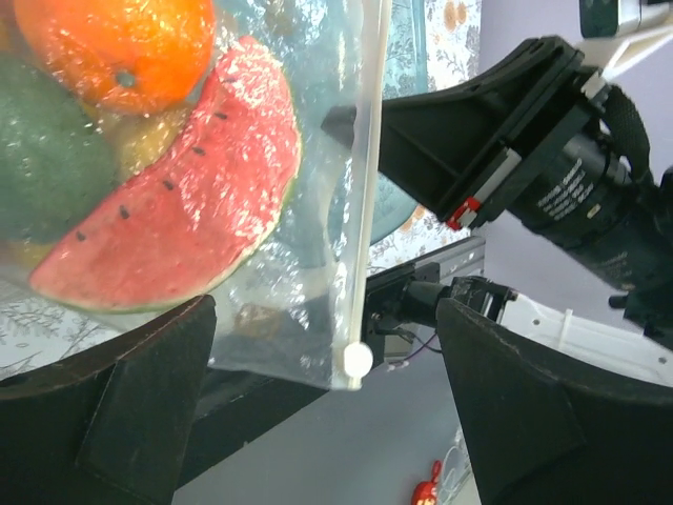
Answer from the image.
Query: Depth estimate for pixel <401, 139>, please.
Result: 22.3cm.
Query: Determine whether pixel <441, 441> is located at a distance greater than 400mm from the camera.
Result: Yes.
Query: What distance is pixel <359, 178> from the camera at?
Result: 18.2cm.
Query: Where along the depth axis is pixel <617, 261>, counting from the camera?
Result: 22.9cm.
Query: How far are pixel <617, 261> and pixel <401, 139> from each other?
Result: 14.0cm.
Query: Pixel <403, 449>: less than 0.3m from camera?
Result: No.
